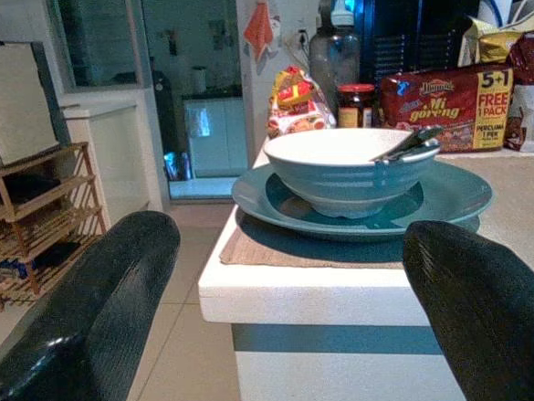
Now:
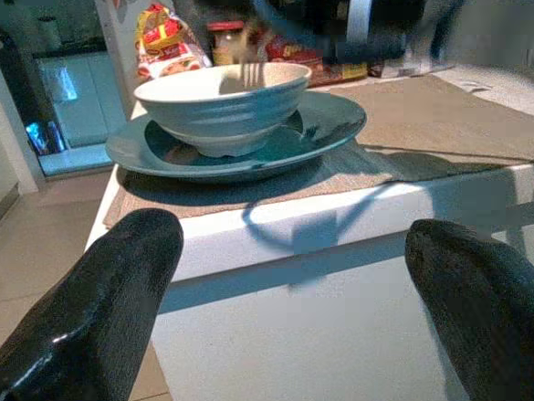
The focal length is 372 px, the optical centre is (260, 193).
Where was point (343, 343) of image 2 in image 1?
out of view
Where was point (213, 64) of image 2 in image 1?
[337, 123]
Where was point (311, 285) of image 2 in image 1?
[407, 363]
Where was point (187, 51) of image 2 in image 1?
[315, 109]
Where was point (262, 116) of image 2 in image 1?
[379, 183]
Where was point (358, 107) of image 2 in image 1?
[487, 185]
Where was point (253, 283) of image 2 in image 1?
[345, 346]
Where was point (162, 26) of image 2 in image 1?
[295, 86]
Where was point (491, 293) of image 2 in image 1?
on the gripper
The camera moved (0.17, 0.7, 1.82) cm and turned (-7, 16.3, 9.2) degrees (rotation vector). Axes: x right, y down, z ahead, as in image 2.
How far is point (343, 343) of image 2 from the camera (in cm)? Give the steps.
Match in image 1: out of view, so can't triangulate
Estimated depth ≈ 37.3 cm
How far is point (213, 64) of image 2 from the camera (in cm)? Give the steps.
Match in image 1: (337, 123)
Lens distortion: small
Corrected for the turn = (337, 123) rotated by (7, -16.3, -9.2) degrees = (215, 73)
Parallax in y = 73 - 64 = 9 px, too small to triangulate
Estimated depth ≈ 64.7 cm
